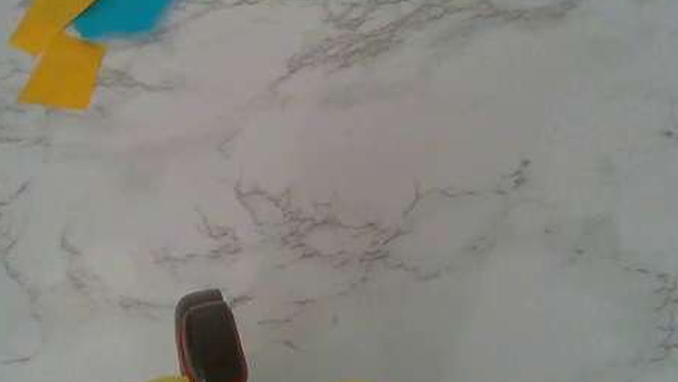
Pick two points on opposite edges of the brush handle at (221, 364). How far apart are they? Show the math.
Actual span ≈ 1.7 cm
Endpoints: (182, 372), (244, 360)
Span in the image = √((244 − 182)² + (372 − 360)²) = 63 px
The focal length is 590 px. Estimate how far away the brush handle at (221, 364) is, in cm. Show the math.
Distance = focal length × actual span ÷ span in the image = 590 × 1.7 ÷ 63 = 15.9 cm
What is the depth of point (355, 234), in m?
0.293
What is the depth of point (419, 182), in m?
0.296
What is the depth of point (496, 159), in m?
0.293
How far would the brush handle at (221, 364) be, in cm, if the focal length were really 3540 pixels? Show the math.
Distance = focal length × actual span ÷ span in the image = 3540 × 1.7 ÷ 63 = 95.5 cm
